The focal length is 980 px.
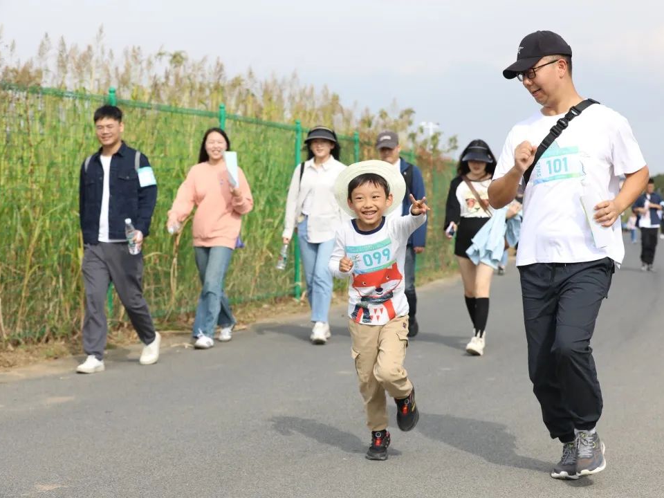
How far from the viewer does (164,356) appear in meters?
8.98

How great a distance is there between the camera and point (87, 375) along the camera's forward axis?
7.91m

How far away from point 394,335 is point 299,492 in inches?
42.3

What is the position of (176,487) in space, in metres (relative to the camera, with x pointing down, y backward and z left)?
(1.17, -4.79, 0.76)

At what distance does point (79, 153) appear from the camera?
9.19m

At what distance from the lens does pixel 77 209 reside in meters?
9.08

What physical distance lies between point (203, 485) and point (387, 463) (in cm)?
106

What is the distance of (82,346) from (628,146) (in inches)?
215

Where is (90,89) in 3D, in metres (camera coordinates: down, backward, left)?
(-1.60, -9.84, 2.42)

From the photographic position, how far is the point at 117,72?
10330mm

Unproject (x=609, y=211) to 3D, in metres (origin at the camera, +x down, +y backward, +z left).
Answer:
(-0.18, -4.64, -1.32)

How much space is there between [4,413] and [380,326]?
2.76 metres

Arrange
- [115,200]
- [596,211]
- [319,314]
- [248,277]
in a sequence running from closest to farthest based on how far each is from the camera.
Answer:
1. [596,211]
2. [115,200]
3. [319,314]
4. [248,277]

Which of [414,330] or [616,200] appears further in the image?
[414,330]

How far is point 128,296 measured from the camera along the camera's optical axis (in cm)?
817

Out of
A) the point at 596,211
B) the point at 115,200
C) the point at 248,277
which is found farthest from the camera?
the point at 248,277

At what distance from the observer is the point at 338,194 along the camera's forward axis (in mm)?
5590

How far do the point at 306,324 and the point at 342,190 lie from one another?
5.96 m

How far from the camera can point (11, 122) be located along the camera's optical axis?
854cm

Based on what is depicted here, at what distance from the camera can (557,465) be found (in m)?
5.03

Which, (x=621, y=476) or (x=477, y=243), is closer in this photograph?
(x=621, y=476)

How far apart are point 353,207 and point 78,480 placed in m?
2.07

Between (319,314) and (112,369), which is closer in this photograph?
(112,369)
